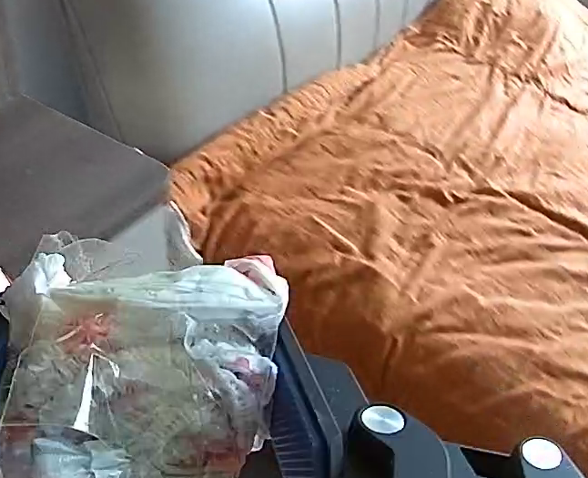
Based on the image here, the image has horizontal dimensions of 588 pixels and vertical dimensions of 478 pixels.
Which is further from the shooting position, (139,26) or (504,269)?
(504,269)

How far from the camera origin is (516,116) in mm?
1063

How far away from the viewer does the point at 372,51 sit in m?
1.143

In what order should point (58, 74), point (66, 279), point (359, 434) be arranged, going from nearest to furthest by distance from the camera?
1. point (359, 434)
2. point (66, 279)
3. point (58, 74)

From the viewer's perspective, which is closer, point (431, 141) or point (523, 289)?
point (523, 289)

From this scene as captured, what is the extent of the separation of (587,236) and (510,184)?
0.162 m

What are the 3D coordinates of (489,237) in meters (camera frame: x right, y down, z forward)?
(0.294, 0.003, 0.800)

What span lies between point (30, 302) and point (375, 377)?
0.613 m

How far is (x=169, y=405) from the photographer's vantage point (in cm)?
9.4

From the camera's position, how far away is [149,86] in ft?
2.231

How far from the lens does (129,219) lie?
0.379 meters

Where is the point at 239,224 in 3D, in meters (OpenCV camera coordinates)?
(-0.074, -0.020, 0.763)

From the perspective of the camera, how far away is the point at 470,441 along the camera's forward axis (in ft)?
2.065

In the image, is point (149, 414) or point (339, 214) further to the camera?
point (339, 214)

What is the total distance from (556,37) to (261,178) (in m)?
1.007

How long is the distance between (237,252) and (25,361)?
25.68 inches

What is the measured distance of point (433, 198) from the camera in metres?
0.845

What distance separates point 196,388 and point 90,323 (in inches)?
0.89

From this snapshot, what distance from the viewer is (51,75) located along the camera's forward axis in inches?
26.64

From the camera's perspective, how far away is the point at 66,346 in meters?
0.094

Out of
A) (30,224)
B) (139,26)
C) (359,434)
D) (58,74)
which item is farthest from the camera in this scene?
(58,74)

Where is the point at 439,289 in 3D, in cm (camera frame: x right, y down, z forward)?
(19.1, 6.7, 71.3)

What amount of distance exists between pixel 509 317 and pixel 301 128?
1.400 feet
